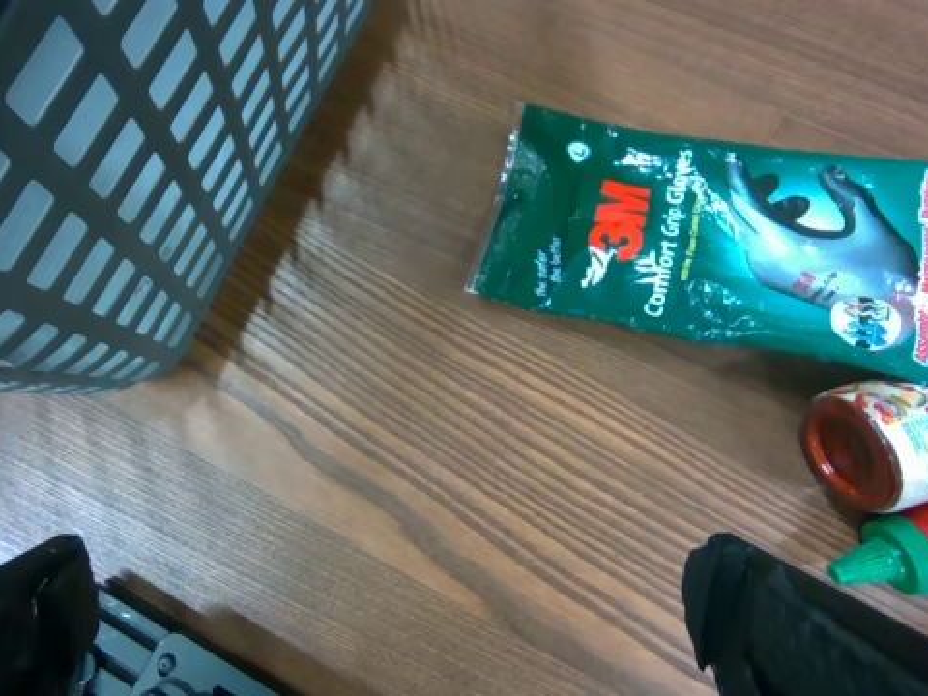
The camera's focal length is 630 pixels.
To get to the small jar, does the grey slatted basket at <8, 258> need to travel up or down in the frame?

down

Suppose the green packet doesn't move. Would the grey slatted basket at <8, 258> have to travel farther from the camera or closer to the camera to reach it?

farther

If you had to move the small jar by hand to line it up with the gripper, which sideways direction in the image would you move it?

left

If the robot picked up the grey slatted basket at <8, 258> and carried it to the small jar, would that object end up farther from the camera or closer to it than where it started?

farther

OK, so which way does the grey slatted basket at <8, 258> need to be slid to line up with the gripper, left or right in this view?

right

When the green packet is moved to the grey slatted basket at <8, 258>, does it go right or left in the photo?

left

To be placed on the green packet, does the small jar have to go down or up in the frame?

up

